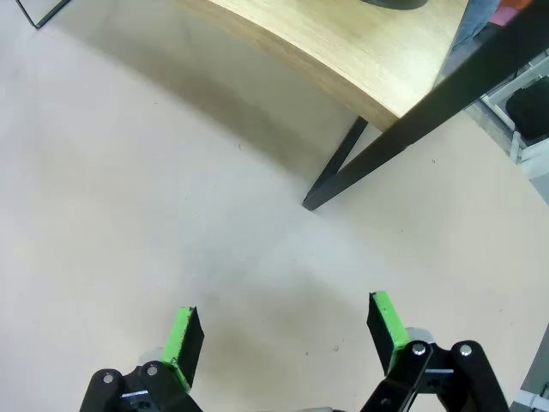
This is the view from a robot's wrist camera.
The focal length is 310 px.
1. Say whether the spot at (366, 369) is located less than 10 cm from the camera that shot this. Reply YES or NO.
NO
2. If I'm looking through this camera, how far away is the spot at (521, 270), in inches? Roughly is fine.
11 in
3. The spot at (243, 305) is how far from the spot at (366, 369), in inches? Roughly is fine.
5 in
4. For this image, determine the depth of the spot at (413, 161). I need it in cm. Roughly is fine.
29 cm
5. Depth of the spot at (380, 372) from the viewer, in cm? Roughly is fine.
25 cm
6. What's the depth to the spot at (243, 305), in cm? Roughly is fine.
25 cm
